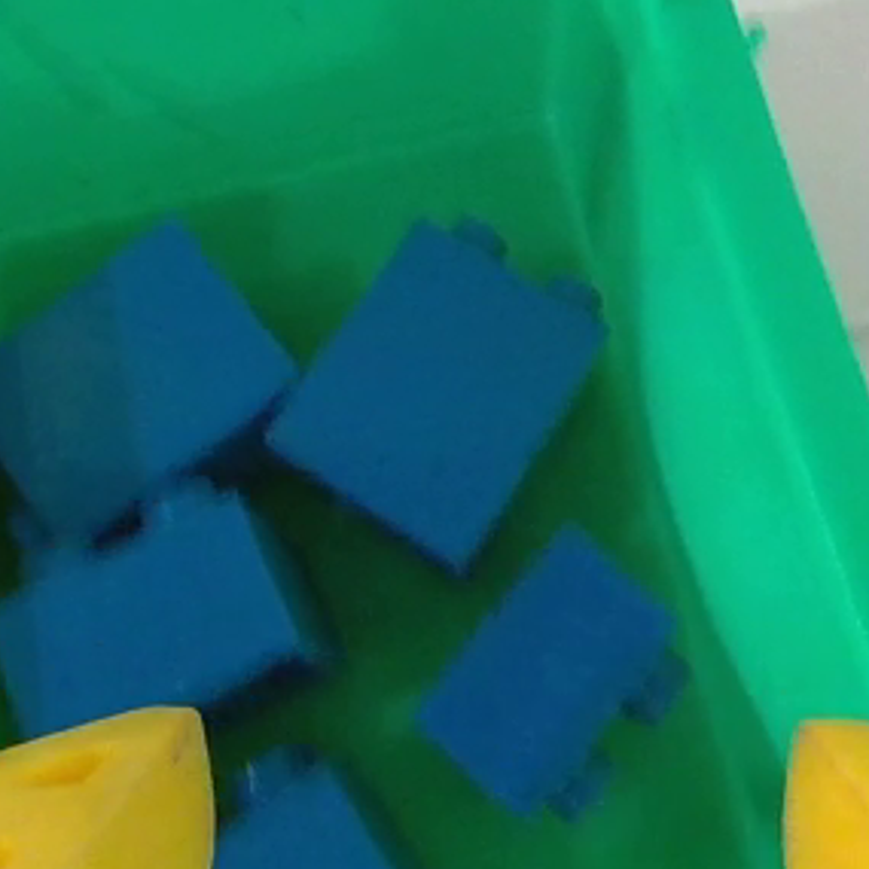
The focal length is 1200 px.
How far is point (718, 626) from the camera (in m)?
0.168
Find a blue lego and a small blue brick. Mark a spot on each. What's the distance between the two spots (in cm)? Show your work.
Blue lego: at (422, 413), depth ≈ 16.0 cm
Small blue brick: at (144, 373), depth ≈ 16.3 cm
Gap in the image plane ≈ 3.8 cm
Depth gap = 16.3 − 16.0 = 0.3 cm
Distance = √(gap in the image plane² + depth gap²) = √(3.8² + 0.3²) = 3.8 cm
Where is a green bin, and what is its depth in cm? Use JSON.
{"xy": [306, 22], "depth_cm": 15.9}
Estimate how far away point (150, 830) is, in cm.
8.0
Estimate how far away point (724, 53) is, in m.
0.127
